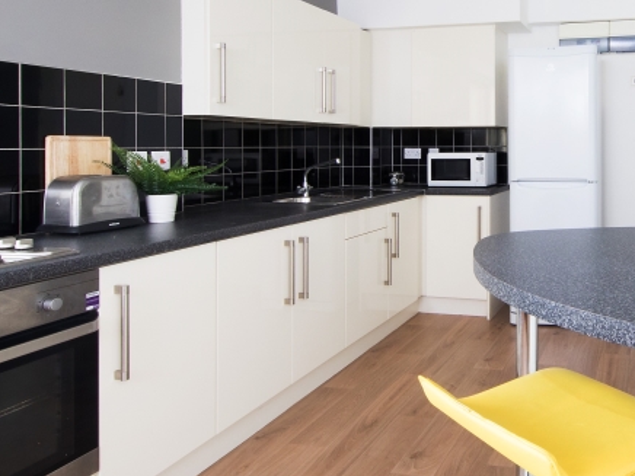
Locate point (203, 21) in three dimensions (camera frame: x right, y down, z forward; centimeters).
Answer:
(-43, -98, 293)

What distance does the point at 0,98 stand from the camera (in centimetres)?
237

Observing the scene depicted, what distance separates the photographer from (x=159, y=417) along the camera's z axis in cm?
229

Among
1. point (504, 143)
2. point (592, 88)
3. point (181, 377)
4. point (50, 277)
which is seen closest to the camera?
point (50, 277)

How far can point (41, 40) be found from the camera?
245 cm

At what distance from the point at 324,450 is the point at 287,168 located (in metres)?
1.98

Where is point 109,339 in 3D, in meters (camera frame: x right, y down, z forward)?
(-0.52, 0.27, 2.10)

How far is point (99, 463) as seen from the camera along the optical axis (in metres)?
2.11

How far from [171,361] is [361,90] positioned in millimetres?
2592

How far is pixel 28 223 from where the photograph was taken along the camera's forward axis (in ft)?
8.21

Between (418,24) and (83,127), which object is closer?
(83,127)

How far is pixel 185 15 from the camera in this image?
296 cm

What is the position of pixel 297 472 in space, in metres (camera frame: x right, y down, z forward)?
(0.00, 0.83, 2.45)

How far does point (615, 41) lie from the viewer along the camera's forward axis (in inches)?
153

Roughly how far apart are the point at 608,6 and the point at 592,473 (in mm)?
3949

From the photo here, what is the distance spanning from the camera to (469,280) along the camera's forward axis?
4056 mm

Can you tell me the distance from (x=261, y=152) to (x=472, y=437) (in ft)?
6.78

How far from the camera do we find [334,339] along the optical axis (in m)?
3.23

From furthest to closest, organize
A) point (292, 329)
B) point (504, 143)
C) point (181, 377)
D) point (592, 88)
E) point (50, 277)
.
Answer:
point (504, 143) → point (592, 88) → point (292, 329) → point (181, 377) → point (50, 277)

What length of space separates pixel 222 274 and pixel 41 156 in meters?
0.71

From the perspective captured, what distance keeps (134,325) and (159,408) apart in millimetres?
305

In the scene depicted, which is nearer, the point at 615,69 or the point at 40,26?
the point at 40,26

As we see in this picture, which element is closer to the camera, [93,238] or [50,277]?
[50,277]
